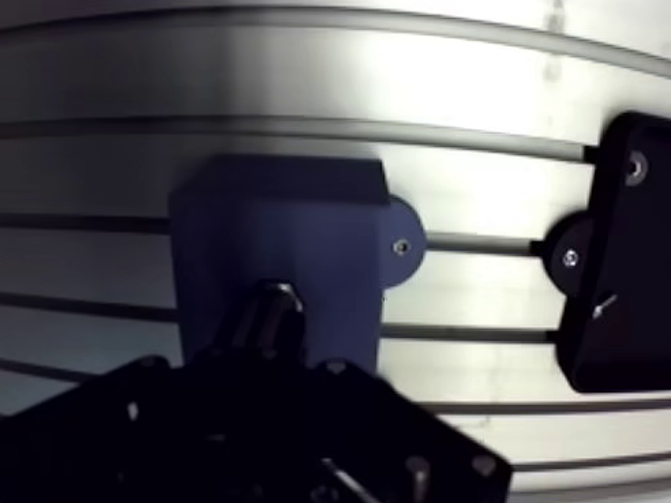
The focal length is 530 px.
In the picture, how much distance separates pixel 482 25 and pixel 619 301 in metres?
0.160

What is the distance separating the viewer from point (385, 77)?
21.7 cm

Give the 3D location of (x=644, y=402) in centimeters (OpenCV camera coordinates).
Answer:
(19.7, 9.6, 28.1)

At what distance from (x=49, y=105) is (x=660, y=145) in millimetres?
302

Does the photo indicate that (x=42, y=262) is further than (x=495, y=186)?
Yes

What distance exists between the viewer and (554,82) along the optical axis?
21.3 centimetres

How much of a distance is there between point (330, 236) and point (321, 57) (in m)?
0.090

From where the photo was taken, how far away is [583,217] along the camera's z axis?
231 mm

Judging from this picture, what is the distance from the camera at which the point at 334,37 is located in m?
0.212

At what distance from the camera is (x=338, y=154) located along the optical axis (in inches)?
9.09

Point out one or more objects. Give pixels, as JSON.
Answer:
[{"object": "round ear", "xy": [398, 244]}]

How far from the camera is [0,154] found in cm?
23.5

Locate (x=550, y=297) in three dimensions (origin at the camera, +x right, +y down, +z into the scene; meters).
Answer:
(0.110, 0.024, 0.253)

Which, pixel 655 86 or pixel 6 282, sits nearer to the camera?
pixel 655 86

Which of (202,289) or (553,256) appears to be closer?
(202,289)

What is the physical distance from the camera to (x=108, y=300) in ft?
0.867

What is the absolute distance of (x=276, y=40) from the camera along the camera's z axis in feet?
0.699

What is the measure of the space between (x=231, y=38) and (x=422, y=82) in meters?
0.086
